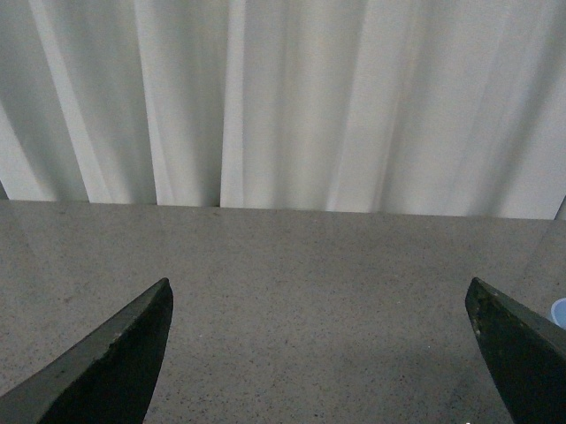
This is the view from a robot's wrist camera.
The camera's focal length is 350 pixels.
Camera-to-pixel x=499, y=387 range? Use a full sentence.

By my estimate, pixel x=499, y=387 is 8.7 centimetres from the camera.

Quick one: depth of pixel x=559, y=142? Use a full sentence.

Pixel x=559, y=142 sits 58.7 centimetres from the camera.

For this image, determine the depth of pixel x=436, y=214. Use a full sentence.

In this image, the depth of pixel x=436, y=214 is roughly 67.9 centimetres.

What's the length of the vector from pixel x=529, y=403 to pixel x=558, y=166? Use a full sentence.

The 3D distance between pixel x=529, y=403 and pixel x=558, y=166 comes to 69.5 centimetres.

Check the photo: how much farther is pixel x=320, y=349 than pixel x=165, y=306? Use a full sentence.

How much farther pixel x=320, y=349 is than pixel x=165, y=306 from the camera: 30.8 centimetres.

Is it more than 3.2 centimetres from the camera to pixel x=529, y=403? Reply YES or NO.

YES

